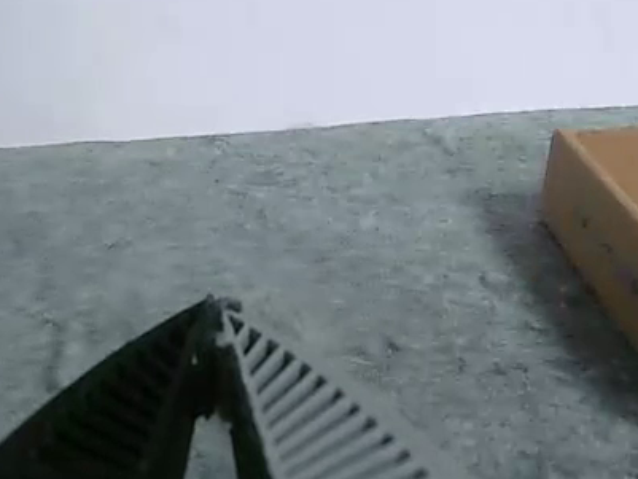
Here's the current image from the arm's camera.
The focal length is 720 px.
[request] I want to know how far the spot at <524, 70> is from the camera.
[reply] 51.4 centimetres
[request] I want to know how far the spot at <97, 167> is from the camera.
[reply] 45.7 centimetres
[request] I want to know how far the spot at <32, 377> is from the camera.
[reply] 30.3 centimetres
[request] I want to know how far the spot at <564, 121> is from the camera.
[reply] 51.2 centimetres
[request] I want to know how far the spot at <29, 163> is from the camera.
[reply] 46.3 centimetres
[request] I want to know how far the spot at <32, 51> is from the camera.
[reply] 45.9 centimetres
